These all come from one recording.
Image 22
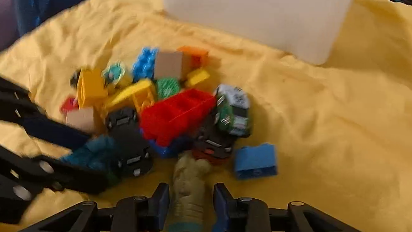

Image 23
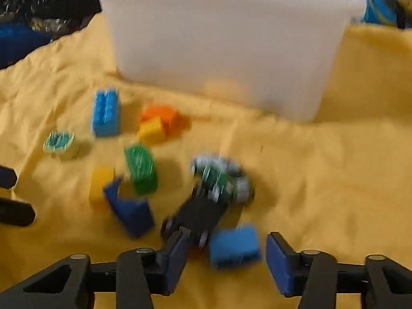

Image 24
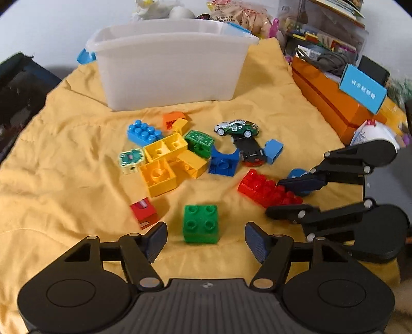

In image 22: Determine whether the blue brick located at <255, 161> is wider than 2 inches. No.
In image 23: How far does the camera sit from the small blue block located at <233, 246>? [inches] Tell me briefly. 7.0 inches or so.
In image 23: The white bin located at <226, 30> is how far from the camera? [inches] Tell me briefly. 9.3 inches, roughly.
